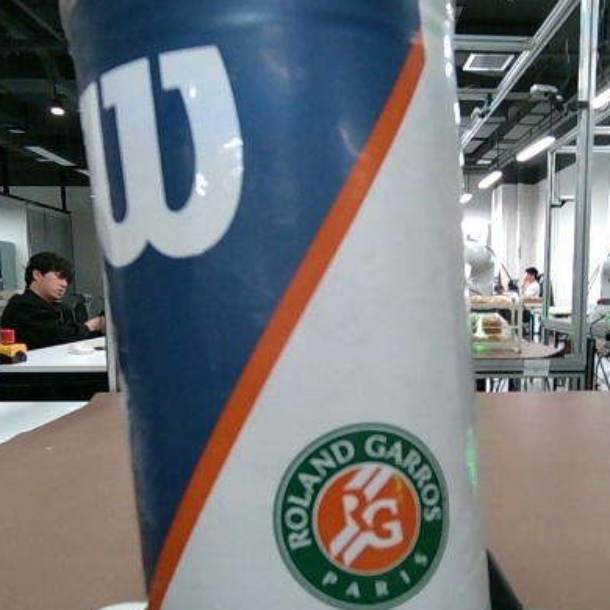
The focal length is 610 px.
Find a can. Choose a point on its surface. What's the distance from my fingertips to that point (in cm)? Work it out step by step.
Where the fingertips would meet: at (346, 594), depth ≈ 16.4 cm
Can: at (271, 124), depth ≈ 8.9 cm
Forward = object depth - fingertip depth = 8.9 - 16.4 = -7.5 cm
Right of the fingertips ≈ -0.6 cm
Down from the fingertips ≈ -9.8 cm
Total distance = sqrt(forward^2 + right^2 + down^2) = sqrt((-7.5)^2 + (-0.6)^2 + (-9.8)^2) = 12.4 cm
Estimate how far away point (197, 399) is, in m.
0.095
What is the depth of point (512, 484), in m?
0.679
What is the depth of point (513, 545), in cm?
51.9
